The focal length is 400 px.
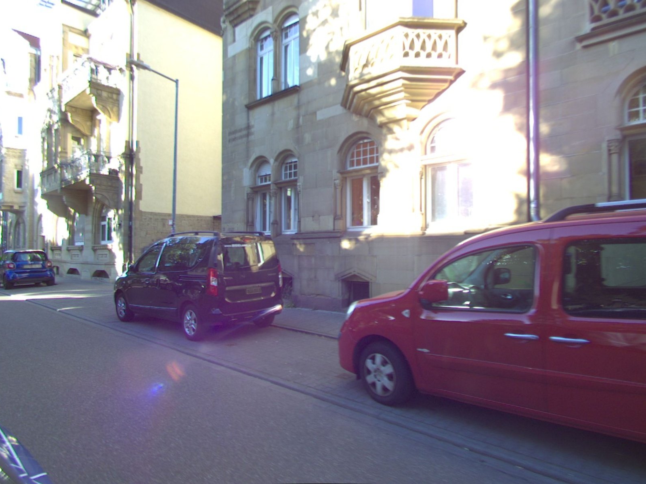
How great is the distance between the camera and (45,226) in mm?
24672

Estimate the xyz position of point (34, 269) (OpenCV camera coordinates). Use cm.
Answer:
(-1163, 106, 1630)

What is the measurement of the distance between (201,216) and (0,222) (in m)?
24.3

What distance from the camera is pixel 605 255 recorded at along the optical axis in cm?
278

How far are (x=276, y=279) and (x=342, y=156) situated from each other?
329 cm

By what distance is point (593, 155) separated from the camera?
19.7 ft

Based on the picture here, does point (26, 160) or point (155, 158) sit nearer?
point (155, 158)

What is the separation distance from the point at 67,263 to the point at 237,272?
730 inches

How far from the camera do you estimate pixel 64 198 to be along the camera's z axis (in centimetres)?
2117

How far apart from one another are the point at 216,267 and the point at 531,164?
5326 mm

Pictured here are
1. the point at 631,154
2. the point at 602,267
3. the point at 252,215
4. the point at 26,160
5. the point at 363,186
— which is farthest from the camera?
the point at 26,160

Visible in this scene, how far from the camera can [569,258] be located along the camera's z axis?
296 centimetres

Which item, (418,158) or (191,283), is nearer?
(191,283)

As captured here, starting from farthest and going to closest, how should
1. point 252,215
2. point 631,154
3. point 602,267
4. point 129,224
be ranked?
1. point 129,224
2. point 252,215
3. point 631,154
4. point 602,267

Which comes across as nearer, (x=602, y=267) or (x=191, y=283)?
(x=602, y=267)

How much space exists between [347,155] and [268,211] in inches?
116

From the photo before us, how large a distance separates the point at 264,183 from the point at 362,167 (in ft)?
9.96

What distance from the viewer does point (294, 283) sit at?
9.74 meters

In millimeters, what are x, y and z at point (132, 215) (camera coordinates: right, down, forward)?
(-7874, -1040, 16655)

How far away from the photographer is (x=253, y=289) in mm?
6856

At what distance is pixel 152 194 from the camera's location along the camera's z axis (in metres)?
17.2

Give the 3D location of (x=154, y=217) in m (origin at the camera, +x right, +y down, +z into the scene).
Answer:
(-7.18, -1.01, 17.22)

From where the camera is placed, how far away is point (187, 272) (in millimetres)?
6665
